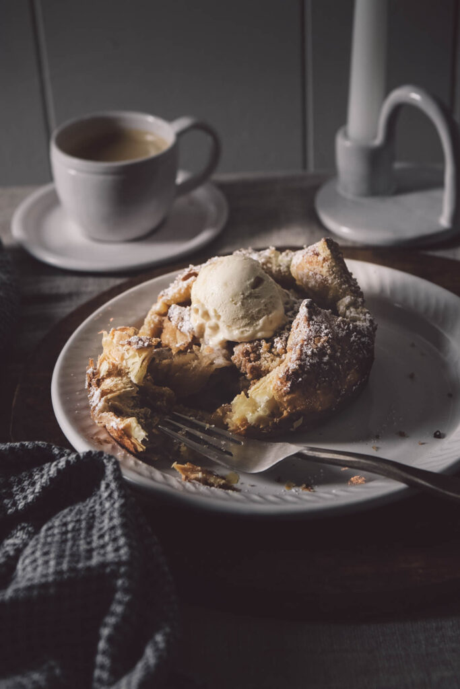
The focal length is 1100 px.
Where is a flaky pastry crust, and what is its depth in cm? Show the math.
Position in the image: (238, 369)
Endpoints: (91, 404), (370, 315)
Size in the image = √((370 − 91)² + (404 − 315)²) = 293 px
True size ≈ 15.2 cm
Depth = focal length × true size ÷ size in the image = 1100 × 15.2 ÷ 293 = 57.1 cm
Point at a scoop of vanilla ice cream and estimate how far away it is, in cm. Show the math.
Position in the image: (235, 301)
Endpoints: (192, 298), (283, 305)
Size in the image = √((283 − 192)² + (305 − 298)²) = 91 px
True size ≈ 4.9 cm
Depth = focal length × true size ÷ size in the image = 1100 × 4.9 ÷ 91 = 59.2 cm
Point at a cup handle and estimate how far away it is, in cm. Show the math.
Position in the image: (213, 155)
Endpoints: (196, 119), (197, 186)
Size in the image = √((197 − 196)² + (186 − 119)²) = 67 px
True size ≈ 4.7 cm
Depth = focal length × true size ÷ size in the image = 1100 × 4.7 ÷ 67 = 77.2 cm
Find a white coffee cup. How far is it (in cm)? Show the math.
Position in the image: (123, 179)
Endpoints: (57, 192), (219, 151)
Size in the image = √((219 − 57)² + (192 − 151)²) = 167 px
True size ≈ 11.1 cm
Depth = focal length × true size ÷ size in the image = 1100 × 11.1 ÷ 167 = 73.1 cm
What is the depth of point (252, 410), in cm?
55.5
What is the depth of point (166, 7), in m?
0.898
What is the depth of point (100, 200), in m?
0.719
